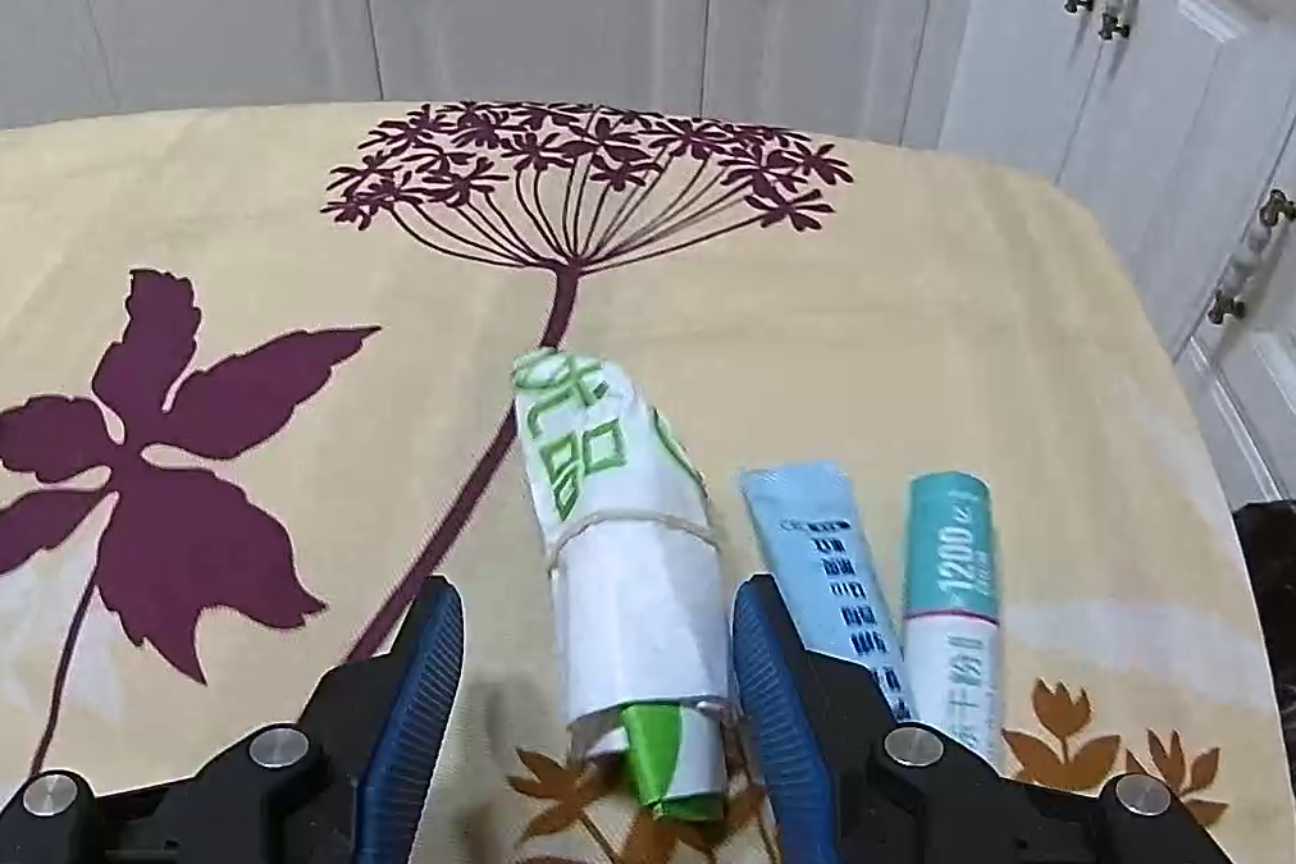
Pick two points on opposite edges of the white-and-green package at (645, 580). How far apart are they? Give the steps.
Actual span: about 2.7 cm
Edges: (551, 596), (718, 569)
Apparent span = sqrt((718 - 551)^2 + (596 - 569)^2) = 169 px
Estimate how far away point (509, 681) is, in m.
0.135
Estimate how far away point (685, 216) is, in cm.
22.9
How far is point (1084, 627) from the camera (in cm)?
13.4
